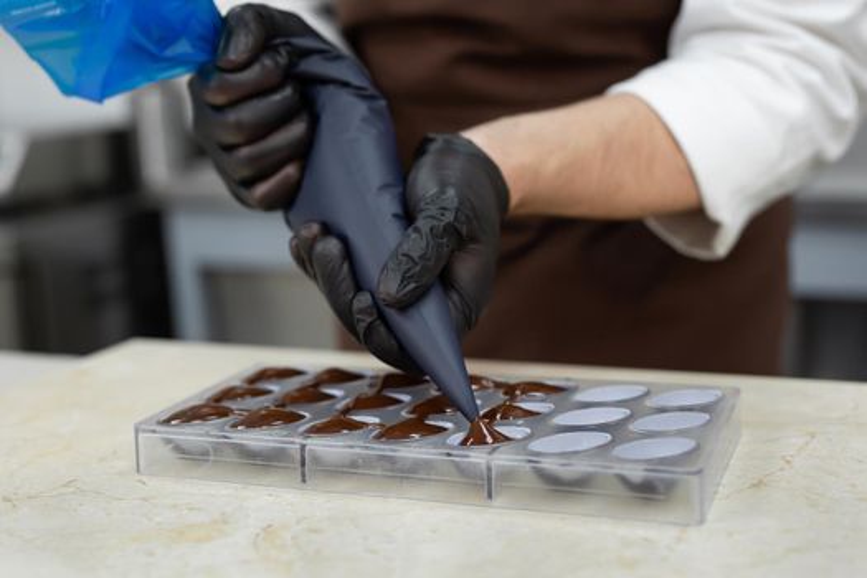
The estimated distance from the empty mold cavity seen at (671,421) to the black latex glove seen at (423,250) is 13 cm.
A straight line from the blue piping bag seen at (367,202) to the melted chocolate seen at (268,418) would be 12 cm long.
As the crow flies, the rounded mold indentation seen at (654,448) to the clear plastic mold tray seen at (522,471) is 6 cm.
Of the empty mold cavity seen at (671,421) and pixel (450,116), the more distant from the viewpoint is pixel (450,116).
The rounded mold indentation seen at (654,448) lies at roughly 74 cm from the camera.
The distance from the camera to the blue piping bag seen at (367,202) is 84 cm.
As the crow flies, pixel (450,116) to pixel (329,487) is 41 cm.
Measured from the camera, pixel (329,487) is 77 cm away.
